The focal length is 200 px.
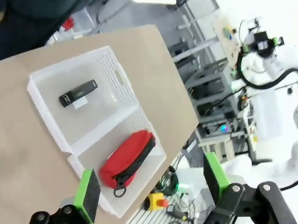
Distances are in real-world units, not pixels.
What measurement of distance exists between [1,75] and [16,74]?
40 mm

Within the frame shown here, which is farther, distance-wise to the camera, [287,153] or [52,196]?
[287,153]

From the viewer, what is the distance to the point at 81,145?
0.457m

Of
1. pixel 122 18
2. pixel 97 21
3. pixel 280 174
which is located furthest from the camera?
pixel 122 18

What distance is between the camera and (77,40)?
58.5 centimetres

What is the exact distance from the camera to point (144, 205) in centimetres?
82.6

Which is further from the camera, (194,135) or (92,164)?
(194,135)

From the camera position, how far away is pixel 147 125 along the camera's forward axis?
65.7 centimetres

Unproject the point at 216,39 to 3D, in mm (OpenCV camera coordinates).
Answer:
(802, -853, 2143)

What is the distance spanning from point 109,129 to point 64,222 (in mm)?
447

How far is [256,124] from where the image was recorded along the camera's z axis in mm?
2163

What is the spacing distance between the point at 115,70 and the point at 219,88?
2.355 m

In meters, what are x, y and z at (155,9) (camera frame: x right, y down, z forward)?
(0.115, -1.709, 2.984)

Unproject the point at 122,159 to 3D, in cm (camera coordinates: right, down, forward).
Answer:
(-7.6, 13.6, 54.9)

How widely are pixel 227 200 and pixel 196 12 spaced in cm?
457.9

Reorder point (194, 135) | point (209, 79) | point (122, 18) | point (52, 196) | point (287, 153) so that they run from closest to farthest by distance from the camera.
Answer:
point (52, 196)
point (122, 18)
point (209, 79)
point (194, 135)
point (287, 153)

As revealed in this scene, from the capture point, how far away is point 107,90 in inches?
25.19

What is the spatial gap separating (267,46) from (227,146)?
2.564 meters

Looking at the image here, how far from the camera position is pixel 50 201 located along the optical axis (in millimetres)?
414

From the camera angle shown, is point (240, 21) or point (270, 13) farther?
point (240, 21)

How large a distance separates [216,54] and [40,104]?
4.320m

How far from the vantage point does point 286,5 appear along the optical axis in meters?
2.751

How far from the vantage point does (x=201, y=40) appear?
13.284 feet
